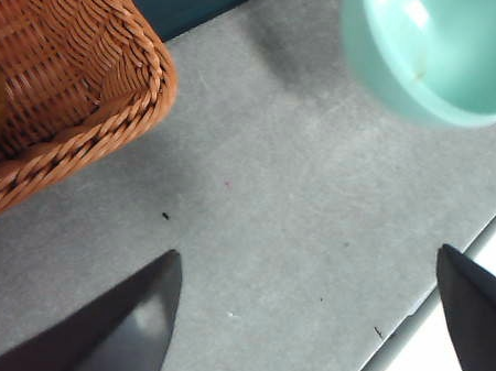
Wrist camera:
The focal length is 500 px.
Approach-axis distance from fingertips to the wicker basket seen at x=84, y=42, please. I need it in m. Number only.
0.189
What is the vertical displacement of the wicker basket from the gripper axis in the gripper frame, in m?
0.023 up
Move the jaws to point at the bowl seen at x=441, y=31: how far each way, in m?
0.089 right and 0.021 up
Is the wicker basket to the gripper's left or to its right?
left
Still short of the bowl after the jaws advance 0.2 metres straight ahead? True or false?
True.
